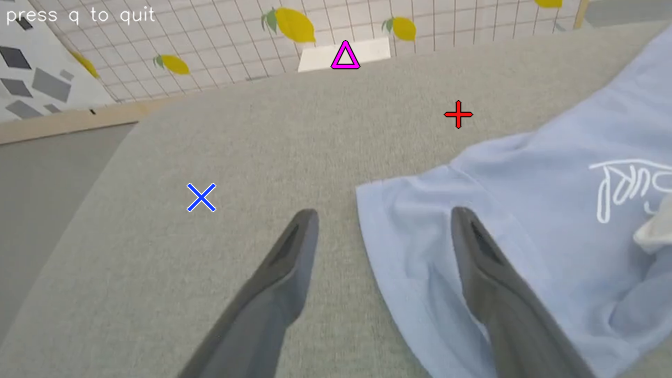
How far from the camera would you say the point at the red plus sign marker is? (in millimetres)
267mm

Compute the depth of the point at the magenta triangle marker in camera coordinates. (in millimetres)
823mm

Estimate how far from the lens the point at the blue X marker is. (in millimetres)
279mm

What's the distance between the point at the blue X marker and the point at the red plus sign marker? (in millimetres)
215mm

